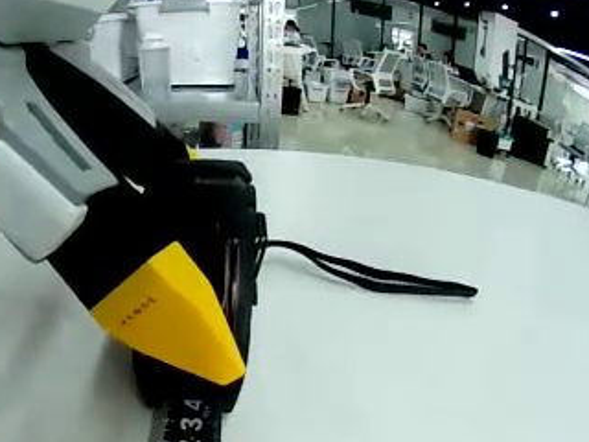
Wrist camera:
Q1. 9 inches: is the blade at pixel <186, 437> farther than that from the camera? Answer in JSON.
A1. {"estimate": false}

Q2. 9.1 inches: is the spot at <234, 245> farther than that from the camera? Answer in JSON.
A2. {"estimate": false}

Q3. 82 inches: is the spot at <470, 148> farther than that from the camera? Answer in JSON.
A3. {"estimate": true}

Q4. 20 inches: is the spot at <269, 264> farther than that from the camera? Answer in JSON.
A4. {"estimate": false}

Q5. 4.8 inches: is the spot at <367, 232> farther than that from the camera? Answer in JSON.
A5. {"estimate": true}

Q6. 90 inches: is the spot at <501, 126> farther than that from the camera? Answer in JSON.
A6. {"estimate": true}

